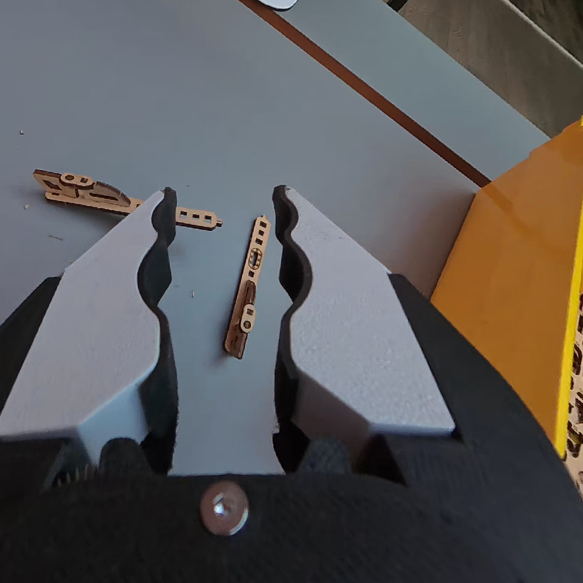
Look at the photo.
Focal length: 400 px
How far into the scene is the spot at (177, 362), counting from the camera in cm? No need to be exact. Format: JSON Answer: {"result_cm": 19}
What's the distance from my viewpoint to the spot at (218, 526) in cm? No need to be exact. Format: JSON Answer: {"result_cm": 6}
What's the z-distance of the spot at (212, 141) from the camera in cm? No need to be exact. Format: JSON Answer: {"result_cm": 24}
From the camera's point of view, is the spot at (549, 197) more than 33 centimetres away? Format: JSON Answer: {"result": false}
